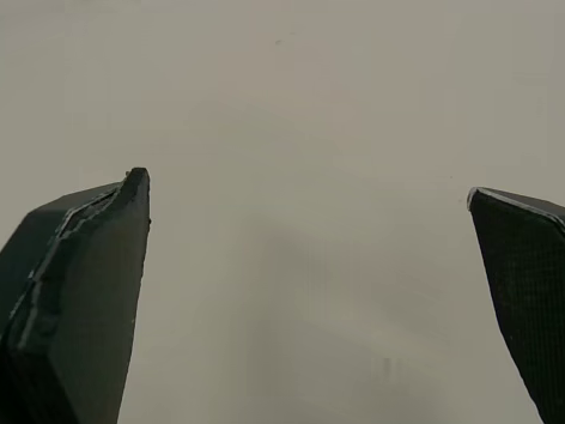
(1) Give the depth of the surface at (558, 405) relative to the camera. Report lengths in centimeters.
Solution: Roughly 6.9 cm from the viewpoint.
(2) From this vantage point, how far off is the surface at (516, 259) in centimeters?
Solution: 8.1 cm or so.
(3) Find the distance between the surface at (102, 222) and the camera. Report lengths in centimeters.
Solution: Maybe 7.1 cm.
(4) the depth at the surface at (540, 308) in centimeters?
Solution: That's 7.3 cm.
